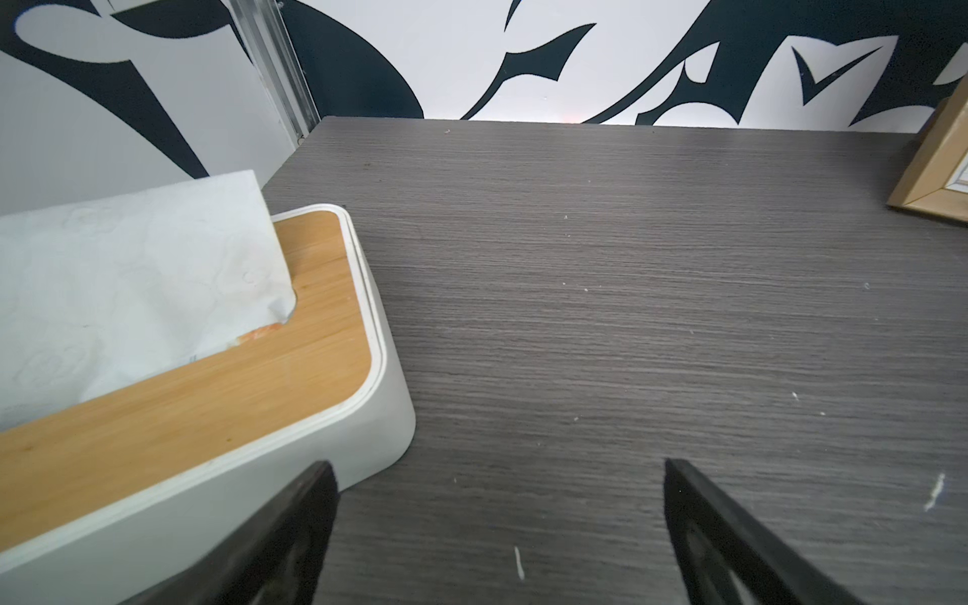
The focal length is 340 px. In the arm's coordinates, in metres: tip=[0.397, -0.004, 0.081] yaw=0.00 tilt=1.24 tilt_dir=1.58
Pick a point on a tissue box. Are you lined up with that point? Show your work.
Tissue box: pixel (132, 477)
Where the gripper would land, going straight down: (495, 539)
Offset right in the image ≈ -0.111 m
Offset up in the image ≈ 0.006 m
Image right, in the arm's axes = (cos(yaw), sin(yaw)) = (cos(0.00), sin(0.00)) = (1.000, 0.000)
Image up, in the arm's axes = (-sin(yaw), cos(yaw)) = (0.000, 1.000)
Move = offset right * image right + offset up * image up = -0.111 * (1.000, 0.000) + 0.006 * (0.000, 1.000) = (-0.111, 0.006) m
Target = tip + move = (0.397, -0.004) + (-0.111, 0.006) = (0.286, 0.002) m
Distance to move = sqrt((-0.111)^2 + 0.006^2) = 0.111 m
Lined up (within 0.02 m)? 0.111 >= 0.02, so no
